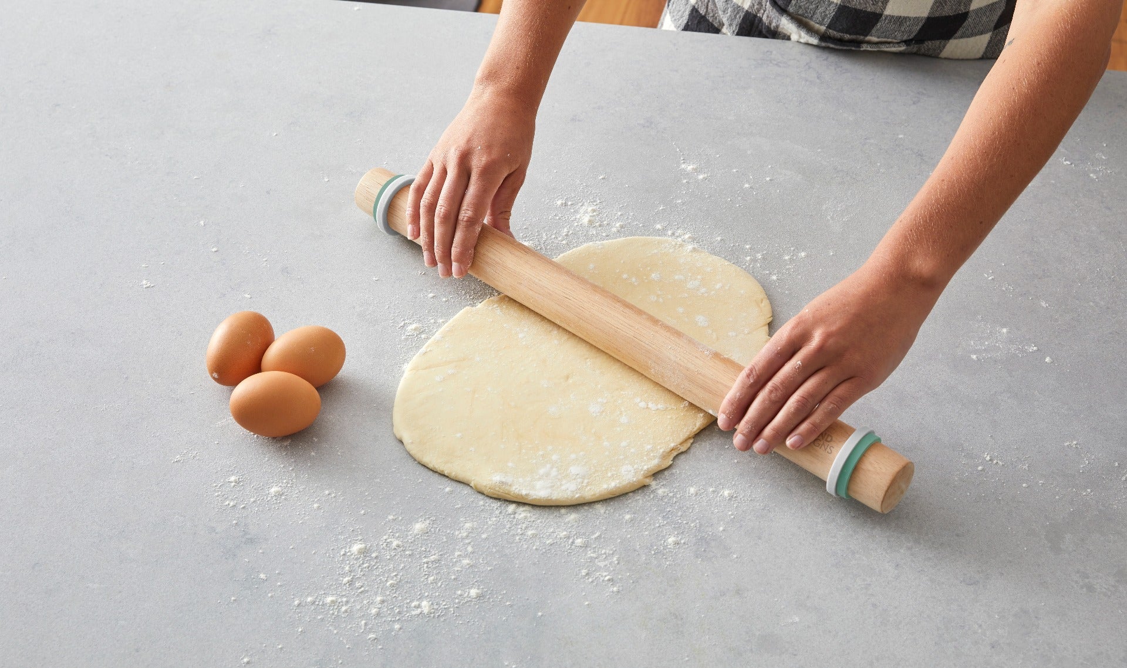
From the camera's point of view, is pixel x=820, y=504 more than 1 meter away?
Answer: nope
How far away from the viewer does the rolled dough sit, in m?
Answer: In this image, the depth of the rolled dough is roughly 0.761 meters.
the depth at the brown egg seen at x=275, y=403, in m?
Answer: The brown egg seen at x=275, y=403 has a depth from the camera of 0.707 meters.
Has the rolling pin seen at x=649, y=348 got more than 1 meter of space between it and the camera?
Answer: nope
How far away from the viewer does pixel x=203, y=473 sit, in m?
Answer: Relative to the camera, pixel x=203, y=473 sits at a depth of 0.716 meters.
camera to pixel x=1093, y=461 distance pls
(Unit: m)
Answer: Pixel x=1093, y=461 has a depth from the camera of 0.743 meters.
Say the depth of pixel x=276, y=244. (Unit: m)
Answer: The depth of pixel x=276, y=244 is 0.862 meters.
